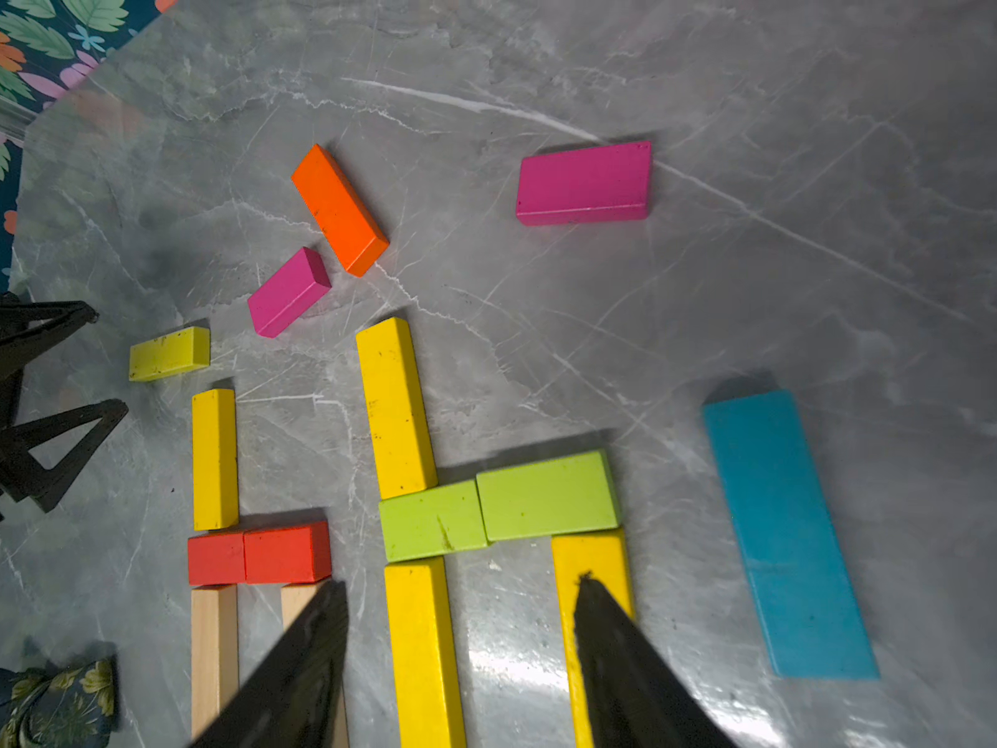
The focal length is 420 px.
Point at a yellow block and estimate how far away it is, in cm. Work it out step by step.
Pixel: (414, 580)
Opposite edges: (392, 659), (454, 651)
Size in the image = √((454 − 392)² + (659 − 651)²) = 63 px
Real size ≈ 3.3 cm
Depth = focal length × real size / size in the image = 420 × 3.3 / 63 = 22.0 cm
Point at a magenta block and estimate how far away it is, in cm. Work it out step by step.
Pixel: (589, 185)
Opposite edges: (518, 187), (649, 179)
Size in the image = √((649 − 518)² + (187 − 179)²) = 131 px
Real size ≈ 5.9 cm
Depth = focal length × real size / size in the image = 420 × 5.9 / 131 = 18.9 cm
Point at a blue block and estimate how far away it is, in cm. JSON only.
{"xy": [805, 601], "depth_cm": 14.4}
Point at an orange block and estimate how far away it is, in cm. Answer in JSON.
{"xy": [356, 240], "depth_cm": 25.6}
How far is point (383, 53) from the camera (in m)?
0.281
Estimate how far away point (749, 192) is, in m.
0.176
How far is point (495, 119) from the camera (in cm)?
23.6
